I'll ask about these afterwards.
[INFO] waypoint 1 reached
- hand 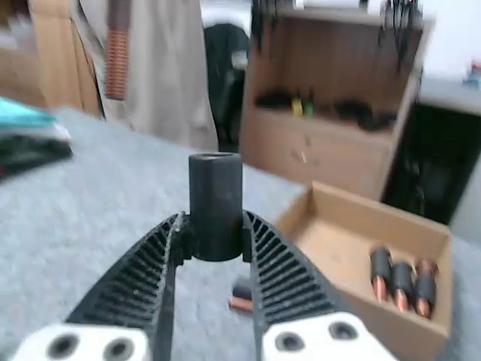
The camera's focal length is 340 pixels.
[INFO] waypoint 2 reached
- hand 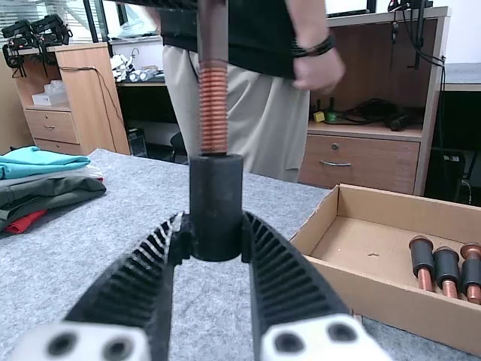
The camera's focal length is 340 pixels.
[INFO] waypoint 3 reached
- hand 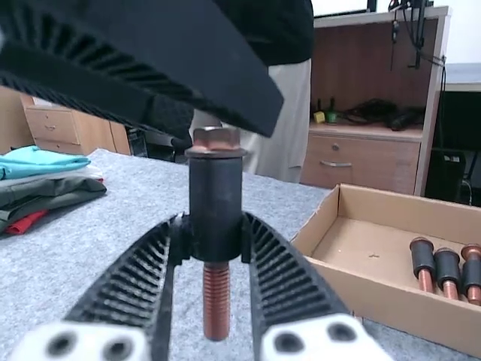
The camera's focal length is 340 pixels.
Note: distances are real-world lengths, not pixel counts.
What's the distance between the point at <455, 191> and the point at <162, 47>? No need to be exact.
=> 168 centimeters.
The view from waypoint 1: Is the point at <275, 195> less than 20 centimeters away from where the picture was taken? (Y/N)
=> N.
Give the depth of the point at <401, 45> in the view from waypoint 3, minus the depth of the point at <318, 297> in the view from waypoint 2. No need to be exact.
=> 111 centimeters.
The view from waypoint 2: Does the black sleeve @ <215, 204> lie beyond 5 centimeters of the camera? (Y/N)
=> Y.
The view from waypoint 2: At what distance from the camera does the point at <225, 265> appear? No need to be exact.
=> 34 centimeters.
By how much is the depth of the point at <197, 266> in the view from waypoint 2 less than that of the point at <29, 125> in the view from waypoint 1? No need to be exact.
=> 12 centimeters.
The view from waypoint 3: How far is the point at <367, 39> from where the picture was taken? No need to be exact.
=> 125 centimeters.
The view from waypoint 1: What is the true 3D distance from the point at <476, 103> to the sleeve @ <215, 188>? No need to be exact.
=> 137 centimeters.
